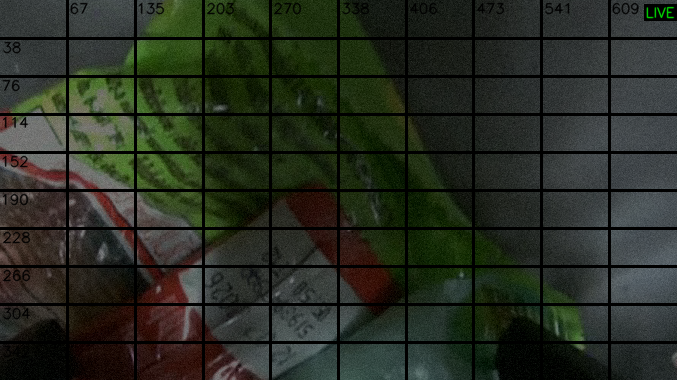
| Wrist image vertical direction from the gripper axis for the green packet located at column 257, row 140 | Up |
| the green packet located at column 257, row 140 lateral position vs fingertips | 0.004 metres left |
